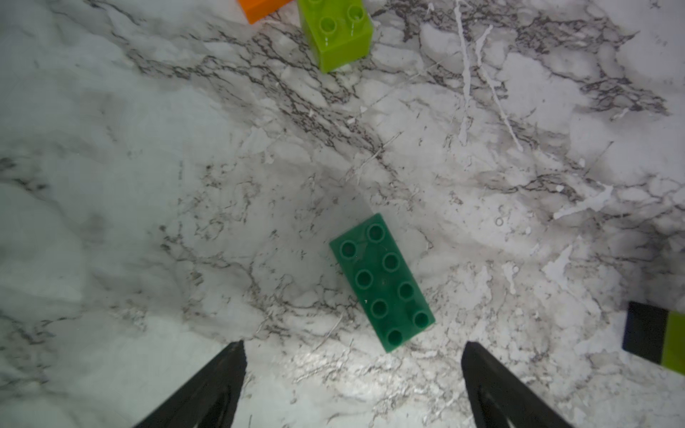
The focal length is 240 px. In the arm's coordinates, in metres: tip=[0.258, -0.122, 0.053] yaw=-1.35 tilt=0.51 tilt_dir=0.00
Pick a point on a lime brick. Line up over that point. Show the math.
Lime brick: pixel (337, 33)
Where the gripper would land: (340, 311)
Error right in the image ≈ -0.003 m
Error up in the image ≈ 0.141 m
Image right, in the arm's axes = (cos(yaw), sin(yaw)) = (cos(-1.35), sin(-1.35)) = (0.219, -0.976)
Image up, in the arm's axes = (-sin(yaw), cos(yaw)) = (0.976, 0.219)
Move = error right × image right + error up × image up = -0.003 × (0.219, -0.976) + 0.141 × (0.976, 0.219) = (0.137, 0.034) m
Target = tip + move = (0.258, -0.122) + (0.137, 0.034) = (0.395, -0.088) m
Length of the move = √(0.137² + 0.034²) = 0.141 m
Lined up before the move (within 0.02 m)? 0.141 ≥ 0.02, so no
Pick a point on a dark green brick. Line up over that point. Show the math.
Dark green brick: pixel (382, 284)
Where the gripper would land: (340, 311)
Error right in the image ≈ 0.021 m
Error up in the image ≈ 0.019 m
Image right, in the arm's axes = (cos(yaw), sin(yaw)) = (cos(-1.35), sin(-1.35)) = (0.219, -0.976)
Image up, in the arm's axes = (-sin(yaw), cos(yaw)) = (0.976, 0.219)
Move = error right × image right + error up × image up = 0.021 × (0.219, -0.976) + 0.019 × (0.976, 0.219) = (0.023, -0.016) m
Target = tip + move = (0.258, -0.122) + (0.023, -0.016) = (0.281, -0.138) m
Length of the move = √(0.023² + (-0.016)²) = 0.028 m
Lined up before the move (within 0.02 m)? 0.028 ≥ 0.02, so no
